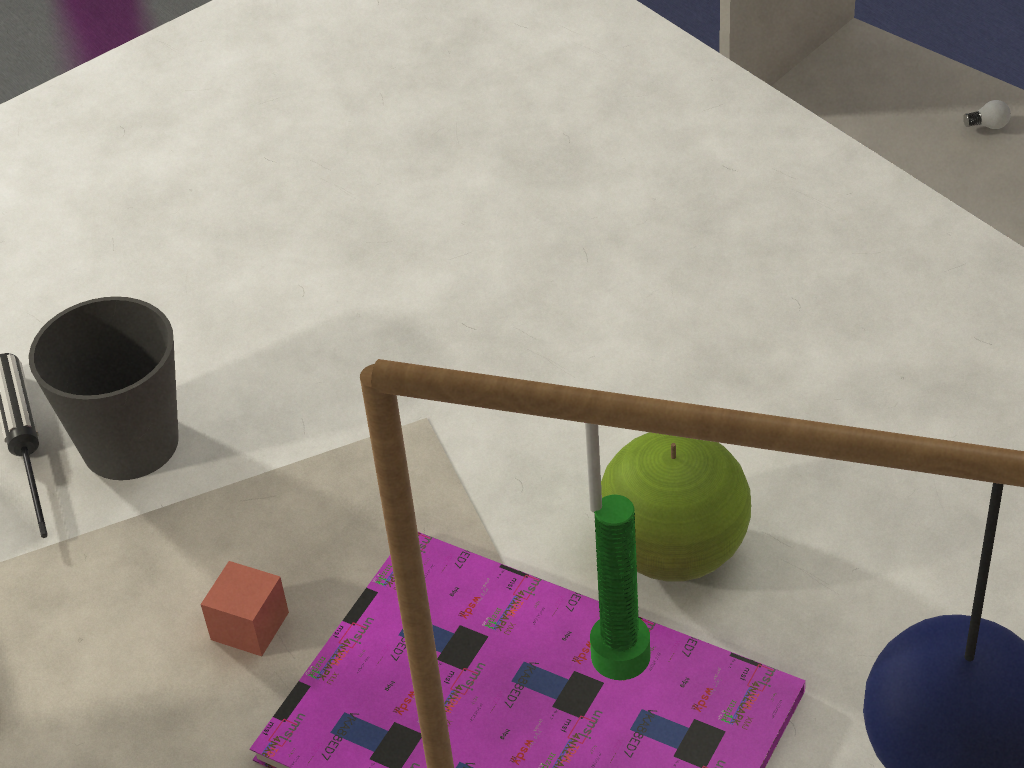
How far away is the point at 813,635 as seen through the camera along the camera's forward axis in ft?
3.513

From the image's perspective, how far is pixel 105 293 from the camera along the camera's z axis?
129.6cm

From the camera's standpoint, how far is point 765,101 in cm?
138.9

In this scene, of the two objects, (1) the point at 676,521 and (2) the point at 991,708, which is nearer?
(2) the point at 991,708

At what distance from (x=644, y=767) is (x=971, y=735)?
0.446 m

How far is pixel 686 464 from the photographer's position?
1.059 m

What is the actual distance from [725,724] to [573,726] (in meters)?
0.078

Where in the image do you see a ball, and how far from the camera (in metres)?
(947, 697), 0.578 metres

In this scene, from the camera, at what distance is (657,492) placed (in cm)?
105.2

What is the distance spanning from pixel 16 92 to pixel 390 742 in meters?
1.817

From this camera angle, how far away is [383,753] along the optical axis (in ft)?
3.354

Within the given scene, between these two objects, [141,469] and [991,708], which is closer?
[991,708]

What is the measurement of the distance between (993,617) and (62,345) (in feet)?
1.805

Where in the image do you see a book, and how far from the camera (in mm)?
(521, 685), 1046 mm

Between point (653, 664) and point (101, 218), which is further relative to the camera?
point (101, 218)

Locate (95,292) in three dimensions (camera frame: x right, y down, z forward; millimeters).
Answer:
(-270, -59, 1297)

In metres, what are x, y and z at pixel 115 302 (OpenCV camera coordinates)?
(-0.232, -0.048, 1.169)

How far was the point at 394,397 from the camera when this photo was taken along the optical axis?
563mm

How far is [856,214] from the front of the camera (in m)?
1.301
